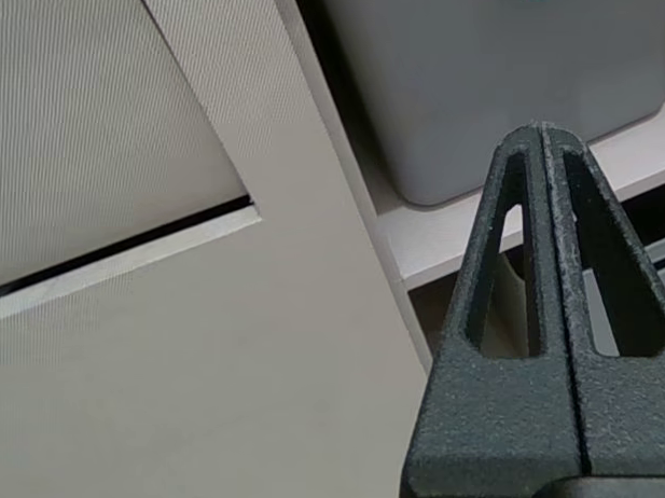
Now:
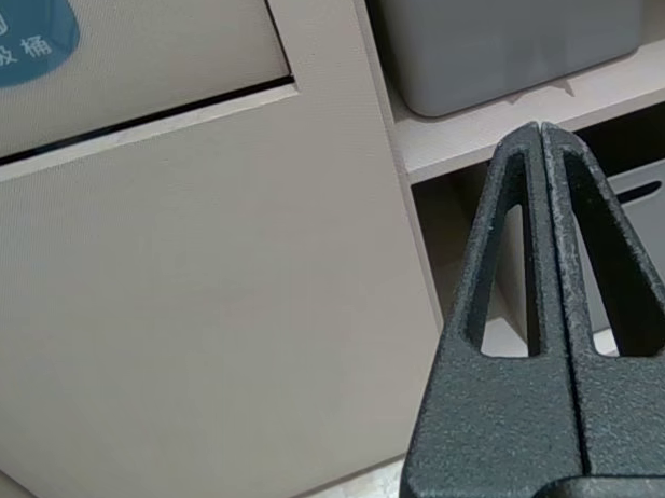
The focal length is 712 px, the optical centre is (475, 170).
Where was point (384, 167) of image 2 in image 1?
[373, 278]
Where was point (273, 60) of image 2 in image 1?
[223, 181]
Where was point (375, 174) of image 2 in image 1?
[363, 288]
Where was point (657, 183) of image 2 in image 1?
out of view
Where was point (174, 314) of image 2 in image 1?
[139, 456]
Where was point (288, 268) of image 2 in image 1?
[269, 395]
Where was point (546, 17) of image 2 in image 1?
[556, 86]
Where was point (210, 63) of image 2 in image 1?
[150, 192]
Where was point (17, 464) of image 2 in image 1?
out of view
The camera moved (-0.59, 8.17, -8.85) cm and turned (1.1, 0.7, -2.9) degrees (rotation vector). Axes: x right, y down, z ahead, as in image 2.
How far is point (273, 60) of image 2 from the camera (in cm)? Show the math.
Same point in image 1: (223, 181)
Lens distortion: small
With the camera's turn undone = (223, 181) rotated by (-1.1, -0.7, 2.9) degrees = (213, 182)
Shift in y = 182 - 60 = 122 px
Pixels from centre = 182 - 170 = 12 px
Depth = (focal length × move down - pixels from centre × move ahead) / shift = (712 × 8.17 - 12 × (-8.85)) / 122 = (5817.04 - (-106.2)) / 122 = 5923.24 / 122 = 48.6 cm
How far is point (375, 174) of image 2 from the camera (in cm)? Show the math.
Same point in image 1: (363, 288)
Lens distortion: small
With the camera's turn undone = (363, 288) rotated by (-1.1, -0.7, 2.9) degrees = (347, 296)
Shift in y = 296 - 174 = 122 px
Pixels from centre = 296 - 170 = 126 px
Depth = (focal length × move down - pixels from centre × move ahead) / shift = (712 × 8.17 - 126 × (-8.85)) / 122 = (5817.04 - (-1115.1)) / 122 = 6932.14 / 122 = 56.8 cm
